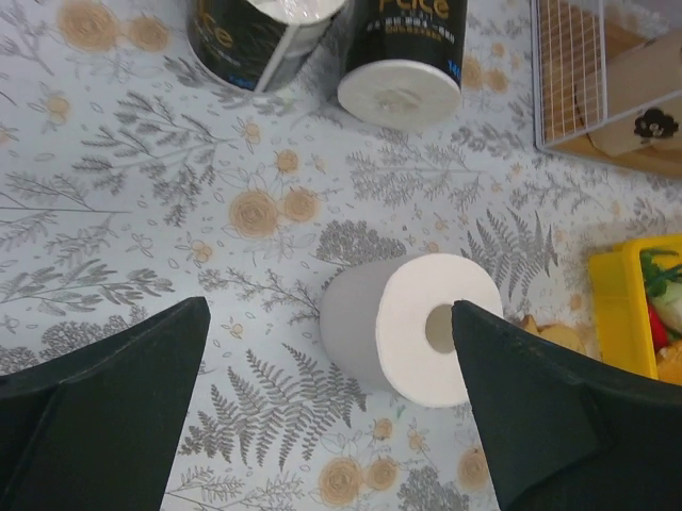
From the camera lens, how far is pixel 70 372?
80 millimetres

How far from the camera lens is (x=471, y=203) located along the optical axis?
1.430 ft

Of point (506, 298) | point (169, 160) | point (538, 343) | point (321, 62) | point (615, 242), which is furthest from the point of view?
point (615, 242)

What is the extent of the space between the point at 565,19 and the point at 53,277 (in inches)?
23.91

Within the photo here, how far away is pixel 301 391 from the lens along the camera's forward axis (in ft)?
1.137

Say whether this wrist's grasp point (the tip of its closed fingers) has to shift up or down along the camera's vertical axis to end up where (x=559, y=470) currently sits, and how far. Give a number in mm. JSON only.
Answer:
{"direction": "down", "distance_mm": 23}

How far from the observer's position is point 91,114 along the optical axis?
0.985 feet

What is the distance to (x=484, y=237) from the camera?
1.441ft

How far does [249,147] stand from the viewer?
0.345 m

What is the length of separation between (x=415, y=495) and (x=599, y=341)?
0.971 ft

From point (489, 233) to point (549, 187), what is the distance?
11.2 cm

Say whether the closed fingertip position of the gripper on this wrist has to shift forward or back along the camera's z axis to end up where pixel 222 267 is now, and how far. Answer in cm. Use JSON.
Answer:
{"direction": "forward", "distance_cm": 18.0}

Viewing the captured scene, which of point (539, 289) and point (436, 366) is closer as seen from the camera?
point (436, 366)

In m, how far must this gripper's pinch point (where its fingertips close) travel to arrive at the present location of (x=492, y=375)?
0.059

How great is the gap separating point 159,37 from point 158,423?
1.043 feet

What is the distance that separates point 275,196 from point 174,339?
244 millimetres

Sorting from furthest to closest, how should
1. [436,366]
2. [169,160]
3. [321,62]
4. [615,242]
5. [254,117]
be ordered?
[615,242]
[321,62]
[254,117]
[169,160]
[436,366]

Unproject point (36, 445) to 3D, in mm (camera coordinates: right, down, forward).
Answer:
(-46, 29, 65)

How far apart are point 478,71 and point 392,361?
35.1 centimetres

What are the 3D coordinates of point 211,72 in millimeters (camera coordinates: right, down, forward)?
(-97, -150, 333)

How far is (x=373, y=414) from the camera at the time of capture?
37.2 centimetres

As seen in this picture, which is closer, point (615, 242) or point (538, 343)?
point (538, 343)

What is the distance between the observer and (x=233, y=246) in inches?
13.14

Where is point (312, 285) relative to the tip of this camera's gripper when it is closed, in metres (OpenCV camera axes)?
(-0.016, 0.005, 0.210)

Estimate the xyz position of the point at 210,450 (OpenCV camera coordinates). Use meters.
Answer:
(-0.093, 0.145, 0.315)

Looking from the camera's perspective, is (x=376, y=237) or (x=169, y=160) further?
(x=376, y=237)

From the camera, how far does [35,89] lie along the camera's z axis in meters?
0.288
